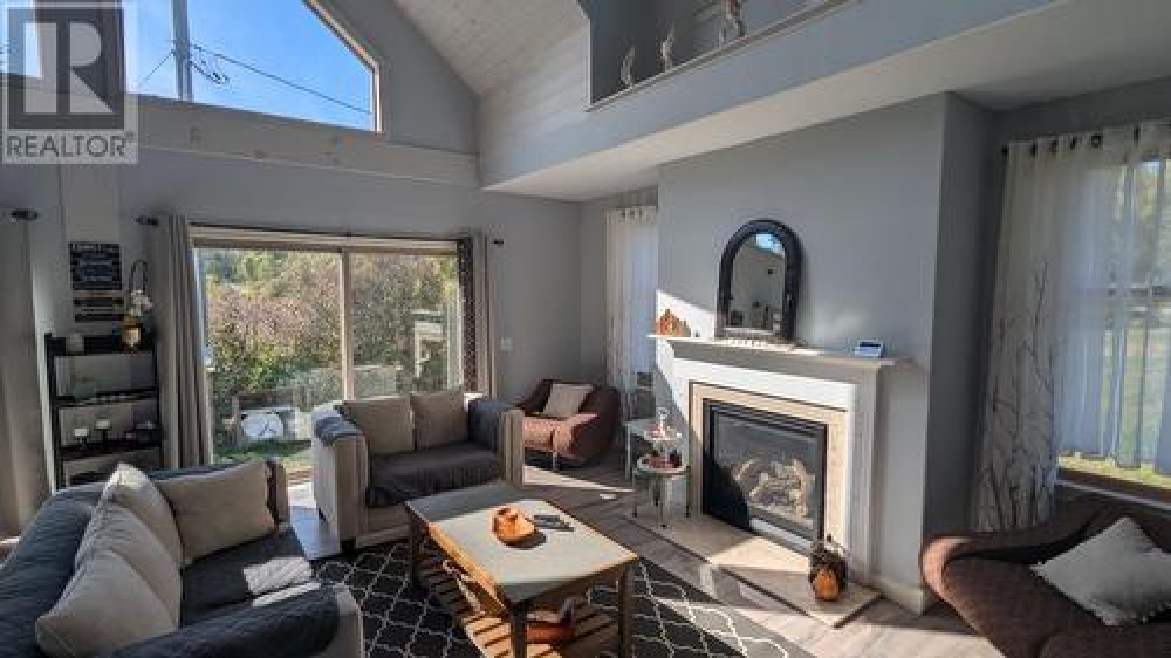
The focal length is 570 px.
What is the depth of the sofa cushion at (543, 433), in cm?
478.9
